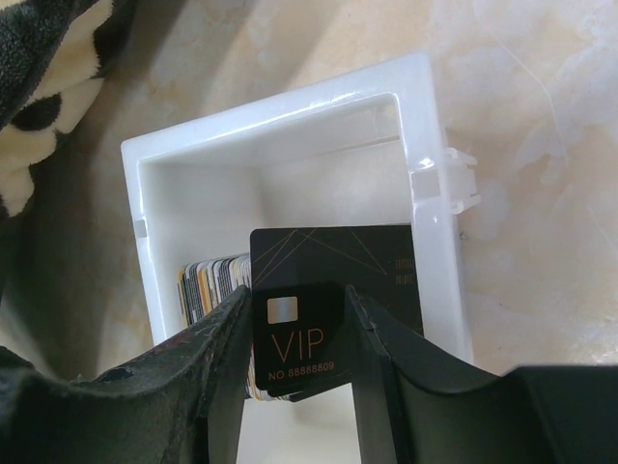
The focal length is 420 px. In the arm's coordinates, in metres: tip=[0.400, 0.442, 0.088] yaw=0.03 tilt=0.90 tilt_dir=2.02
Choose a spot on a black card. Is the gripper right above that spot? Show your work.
Black card: pixel (310, 261)
Where the gripper would land: (301, 292)
Error right in the image ~ 0.005 m
Error up in the image ~ 0.012 m
Image right, in the arm's axes = (cos(yaw), sin(yaw)) = (cos(0.03), sin(0.03)) = (1.000, 0.030)
Image up, in the arm's axes = (-sin(yaw), cos(yaw)) = (-0.030, 1.000)
Move = error right * image right + error up * image up = 0.005 * (1.000, 0.030) + 0.012 * (-0.030, 1.000) = (0.005, 0.012) m
Target = tip + move = (0.400, 0.442) + (0.005, 0.012) = (0.405, 0.454) m
Length of the move = sqrt(0.005**2 + 0.012**2) = 0.013 m
Lined up (within 0.02 m)? 0.013 < 0.02, so yes
